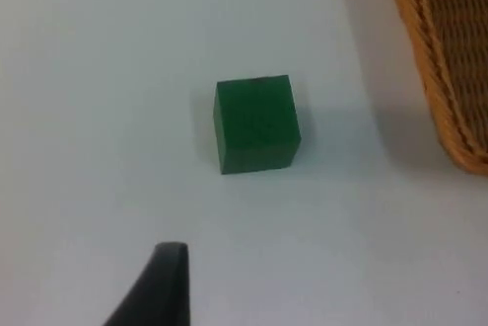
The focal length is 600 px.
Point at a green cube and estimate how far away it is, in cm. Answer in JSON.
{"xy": [257, 134], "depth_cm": 37.9}
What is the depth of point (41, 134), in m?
0.426
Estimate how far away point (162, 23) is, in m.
0.471
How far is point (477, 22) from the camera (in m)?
0.469
